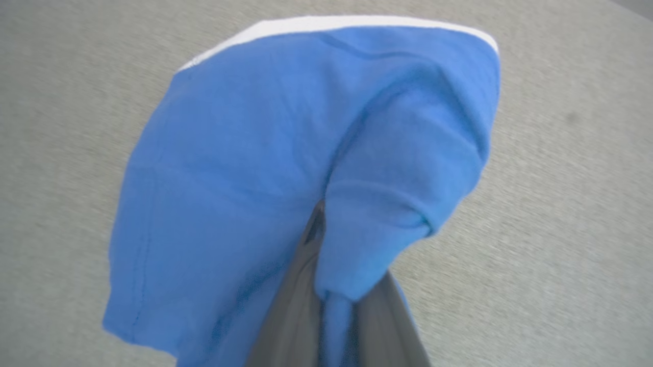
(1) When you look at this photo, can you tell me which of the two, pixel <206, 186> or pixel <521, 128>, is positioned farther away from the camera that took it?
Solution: pixel <521, 128>
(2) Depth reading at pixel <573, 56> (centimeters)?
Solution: about 17.4 cm
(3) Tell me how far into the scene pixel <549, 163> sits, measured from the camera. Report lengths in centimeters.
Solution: about 16.1 cm
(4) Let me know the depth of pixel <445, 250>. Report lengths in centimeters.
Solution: about 15.2 cm
